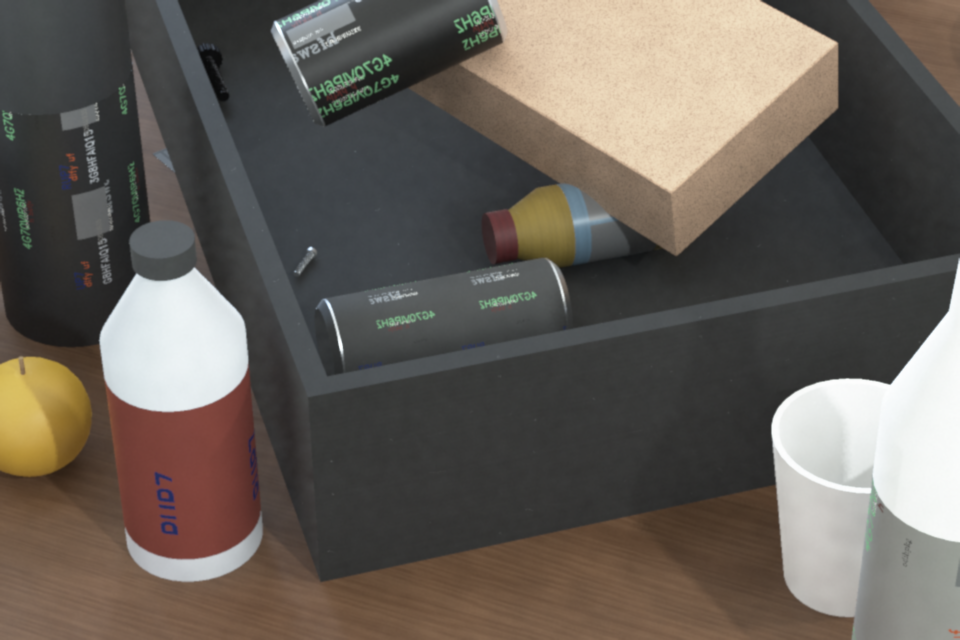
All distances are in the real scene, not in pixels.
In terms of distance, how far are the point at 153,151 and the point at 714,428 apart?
1.516ft

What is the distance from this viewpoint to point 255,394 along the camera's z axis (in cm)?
128.1

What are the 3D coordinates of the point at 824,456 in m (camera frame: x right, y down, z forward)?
(0.171, 0.068, 1.166)

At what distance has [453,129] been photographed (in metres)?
1.489

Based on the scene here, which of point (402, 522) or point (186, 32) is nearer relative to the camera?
point (402, 522)

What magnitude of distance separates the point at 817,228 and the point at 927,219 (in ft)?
0.292

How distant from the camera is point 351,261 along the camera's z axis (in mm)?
1379

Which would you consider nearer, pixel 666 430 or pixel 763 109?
pixel 666 430

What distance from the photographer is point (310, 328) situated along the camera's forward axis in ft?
4.361

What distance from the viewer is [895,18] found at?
1.599 meters

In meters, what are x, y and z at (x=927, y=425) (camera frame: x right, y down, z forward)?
(0.182, 0.043, 0.957)

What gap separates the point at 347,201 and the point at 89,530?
311mm

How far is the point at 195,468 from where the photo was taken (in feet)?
3.703

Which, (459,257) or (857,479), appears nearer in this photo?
(857,479)

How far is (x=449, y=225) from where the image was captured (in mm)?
1407

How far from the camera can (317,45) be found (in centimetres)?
131.2

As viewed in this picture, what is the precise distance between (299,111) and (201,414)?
435mm
